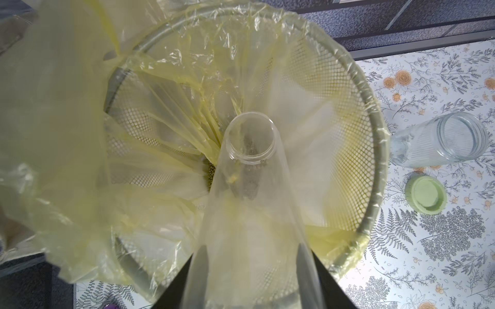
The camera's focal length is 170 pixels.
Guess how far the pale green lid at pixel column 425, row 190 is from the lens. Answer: roughly 39.0 centimeters
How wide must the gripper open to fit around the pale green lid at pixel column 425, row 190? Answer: roughly 8.6 centimeters
